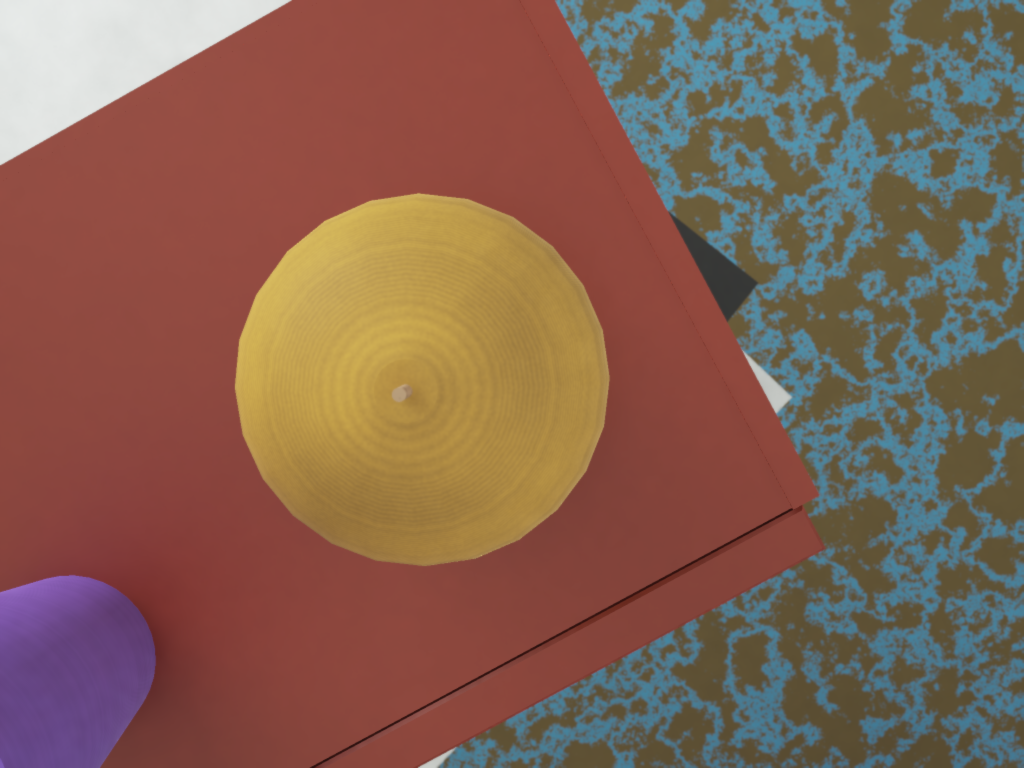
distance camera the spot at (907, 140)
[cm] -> 156.6
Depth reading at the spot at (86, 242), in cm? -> 24.7
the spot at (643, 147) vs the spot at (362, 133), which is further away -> spot at (643, 147)
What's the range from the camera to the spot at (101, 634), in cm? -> 22.5
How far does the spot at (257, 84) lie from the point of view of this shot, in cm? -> 24.5
